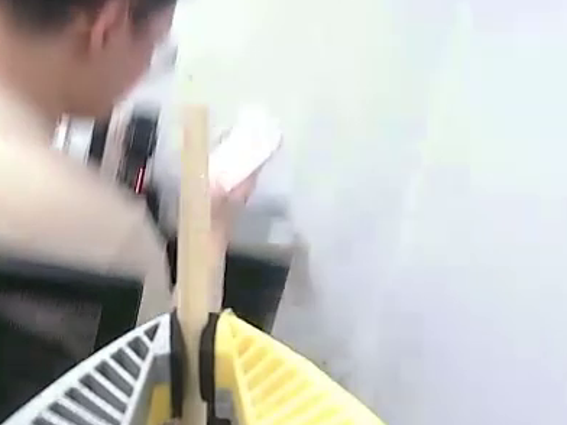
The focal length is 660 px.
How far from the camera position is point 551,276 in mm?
1096

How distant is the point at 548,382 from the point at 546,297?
0.133 m

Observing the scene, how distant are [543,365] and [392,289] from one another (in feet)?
1.511

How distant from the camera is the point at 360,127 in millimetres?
1616

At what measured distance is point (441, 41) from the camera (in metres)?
1.564

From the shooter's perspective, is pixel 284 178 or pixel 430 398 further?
pixel 284 178

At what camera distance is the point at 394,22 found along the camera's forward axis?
159.6cm

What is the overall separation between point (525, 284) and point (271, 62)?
0.848 metres

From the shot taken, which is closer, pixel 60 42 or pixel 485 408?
pixel 60 42

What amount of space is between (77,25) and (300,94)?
107.2 cm

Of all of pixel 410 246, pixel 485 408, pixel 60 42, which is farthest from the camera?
pixel 410 246

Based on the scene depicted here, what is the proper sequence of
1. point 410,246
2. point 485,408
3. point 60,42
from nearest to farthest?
point 60,42 → point 485,408 → point 410,246

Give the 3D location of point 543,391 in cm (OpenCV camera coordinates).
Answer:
(39.9, 27.6, 106.5)

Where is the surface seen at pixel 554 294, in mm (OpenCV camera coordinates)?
(423, 128, 1082)

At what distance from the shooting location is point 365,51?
161.4cm

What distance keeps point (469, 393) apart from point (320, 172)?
64.2 cm

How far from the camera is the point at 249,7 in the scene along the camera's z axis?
1.690 m

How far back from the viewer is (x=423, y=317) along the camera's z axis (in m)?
1.383

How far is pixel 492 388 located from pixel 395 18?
879 mm

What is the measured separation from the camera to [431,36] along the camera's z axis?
5.151 ft

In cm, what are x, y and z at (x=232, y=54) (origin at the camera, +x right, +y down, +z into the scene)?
(-13.3, -41.1, 170.2)

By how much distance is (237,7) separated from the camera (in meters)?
1.698

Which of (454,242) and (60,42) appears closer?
(60,42)
